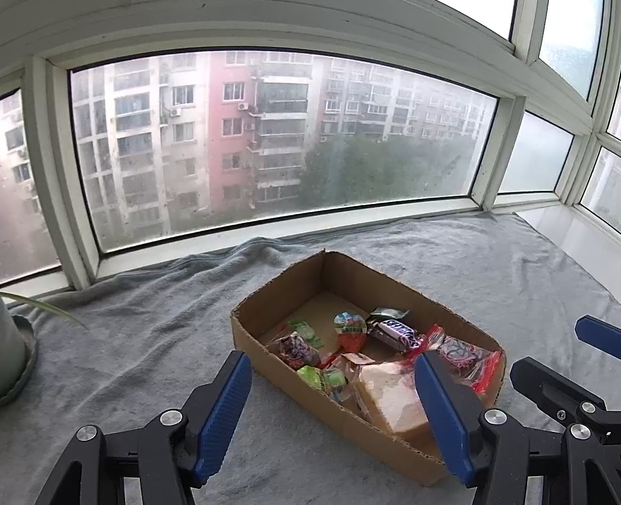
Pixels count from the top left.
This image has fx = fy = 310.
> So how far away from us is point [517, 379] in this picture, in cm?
It's about 11 cm away.
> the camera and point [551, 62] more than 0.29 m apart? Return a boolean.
true
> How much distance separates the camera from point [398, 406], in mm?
Roughly 238 mm from the viewpoint.
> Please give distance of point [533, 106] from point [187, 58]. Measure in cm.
I get 80 cm.
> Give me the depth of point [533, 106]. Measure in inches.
Estimated at 23 in.
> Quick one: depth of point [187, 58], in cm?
Looks like 32 cm.
